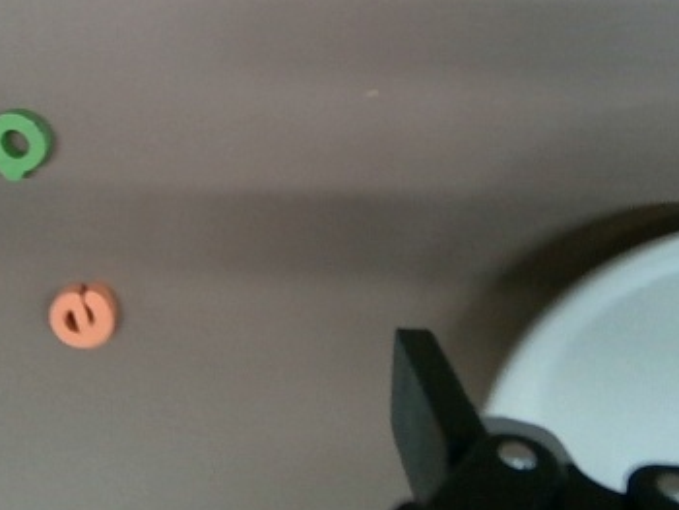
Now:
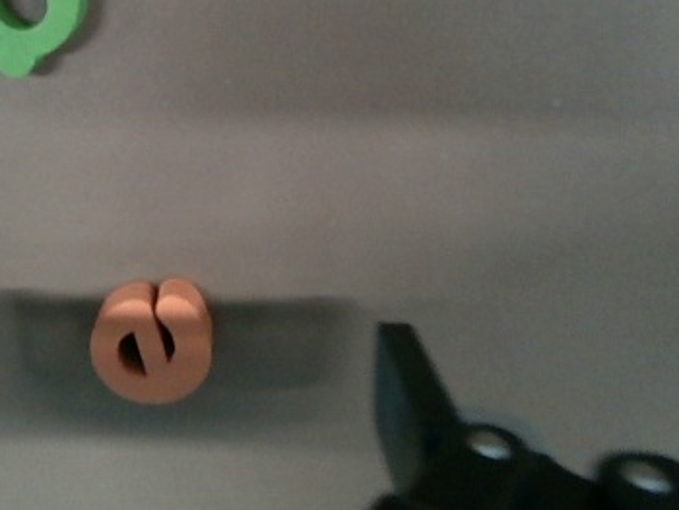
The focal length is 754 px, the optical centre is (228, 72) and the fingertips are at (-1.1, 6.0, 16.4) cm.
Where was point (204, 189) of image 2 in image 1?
[110, 234]
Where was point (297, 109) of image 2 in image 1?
[157, 195]
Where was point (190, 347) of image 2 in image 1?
[102, 318]
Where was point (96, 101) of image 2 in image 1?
[54, 191]
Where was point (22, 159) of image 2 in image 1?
[16, 219]
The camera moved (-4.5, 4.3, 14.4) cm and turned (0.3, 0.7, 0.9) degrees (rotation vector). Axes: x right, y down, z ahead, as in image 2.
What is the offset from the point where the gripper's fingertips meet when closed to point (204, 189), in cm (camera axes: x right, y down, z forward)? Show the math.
Match in image 1: (110, 234)
Lens distortion: small
Corrected for the turn = (110, 234) rotated by (-0.3, -0.7, -0.9) degrees = (103, 240)
Shift in x = 103 − 204 = -101 px
Pixels from centre = 103 − 228 = -125 px
Depth = (focal length × move right − pixels from centre × move ahead) ÷ shift = (754 × (-4.5) − (-125) × 14.4) ÷ (-101) = (-3393 − (-1800)) ÷ (-101) = -1593 ÷ (-101) = 15.8 cm
Right of the camera = (x − centre x) × depth ÷ focal length = (204 − 228) × 15.8 ÷ 754 = -0.5 cm
Down from the camera = (y − centre y) × depth ÷ focal length = (189 − 72) × 15.8 ÷ 754 = 2.5 cm
From the fingertips = (right, down, depth) − fingertips = (-0.5, 2.5, 15.8) − (-1.1, 6.0, 16.4) = (0.6, -3.5, -0.6) cm
If I closed now, would that point be between the fingertips? no
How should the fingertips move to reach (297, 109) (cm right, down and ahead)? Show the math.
Match in image 1: (157, 195)
Lens distortion: small
Corrected for the turn = (157, 195) rotated by (-0.3, -0.7, -0.9) degrees = (150, 200)
Shift in x = 150 − 297 = -147 px
Pixels from centre = 150 − 228 = -78 px
Depth = (focal length × move right − pixels from centre × move ahead) ÷ shift = (754 × (-4.5) − (-78) × 14.4) ÷ (-147) = (-3393 − (-1123.2)) ÷ (-147) = -2269.8 ÷ (-147) = 15.4 cm
Right of the camera = (x − centre x) × depth ÷ focal length = (297 − 228) × 15.4 ÷ 754 = 1.4 cm
Down from the camera = (y − centre y) × depth ÷ focal length = (109 − 72) × 15.4 ÷ 754 = 0.8 cm
From the fingertips = (right, down, depth) − fingertips = (1.4, 0.8, 15.4) − (-1.1, 6.0, 16.4) = (2.5, -5.2, -1.0) cm
If I closed now, would that point be between the fingertips? no
